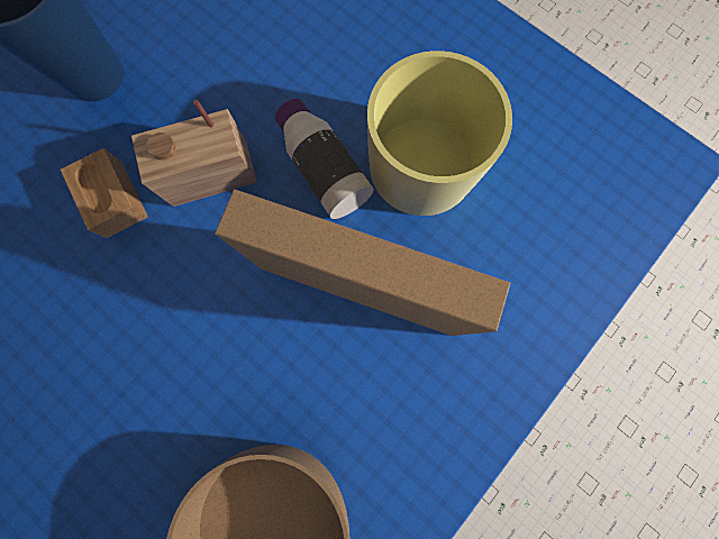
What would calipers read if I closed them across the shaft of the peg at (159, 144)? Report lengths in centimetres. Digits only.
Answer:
2
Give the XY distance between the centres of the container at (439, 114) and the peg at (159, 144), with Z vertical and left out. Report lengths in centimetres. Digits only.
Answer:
22
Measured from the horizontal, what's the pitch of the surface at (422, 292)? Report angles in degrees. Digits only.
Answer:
0
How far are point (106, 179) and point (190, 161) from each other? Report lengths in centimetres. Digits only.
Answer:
9
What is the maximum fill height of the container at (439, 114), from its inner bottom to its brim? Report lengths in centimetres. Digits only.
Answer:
8
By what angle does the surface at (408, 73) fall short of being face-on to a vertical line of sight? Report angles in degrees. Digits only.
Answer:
88
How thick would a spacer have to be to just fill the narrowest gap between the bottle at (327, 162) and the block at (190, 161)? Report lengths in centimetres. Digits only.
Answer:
3
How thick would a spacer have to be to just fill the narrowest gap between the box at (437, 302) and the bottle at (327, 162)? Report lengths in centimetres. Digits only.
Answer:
3
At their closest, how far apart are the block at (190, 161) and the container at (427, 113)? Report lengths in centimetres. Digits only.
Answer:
10
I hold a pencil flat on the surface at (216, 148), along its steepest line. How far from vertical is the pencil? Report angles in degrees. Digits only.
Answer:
90
